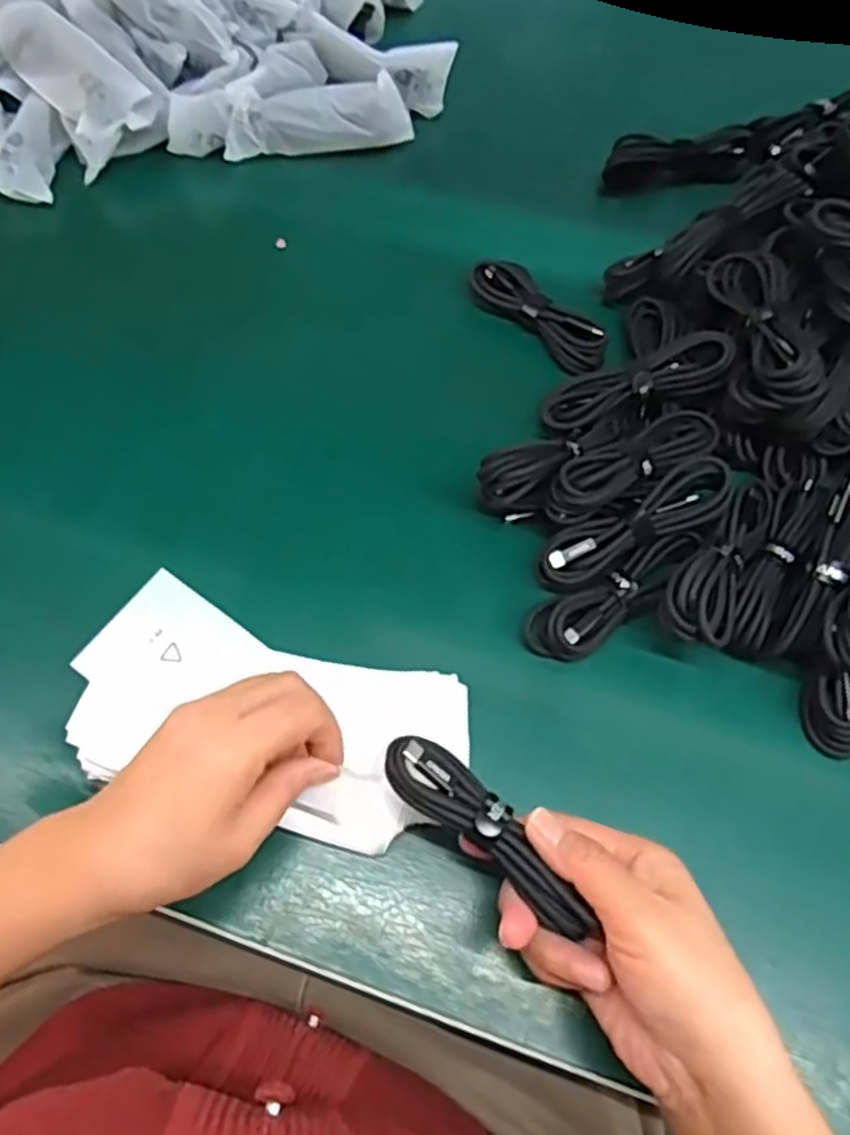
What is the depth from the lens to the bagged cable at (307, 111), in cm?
59.8
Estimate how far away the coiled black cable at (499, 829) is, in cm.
32.5
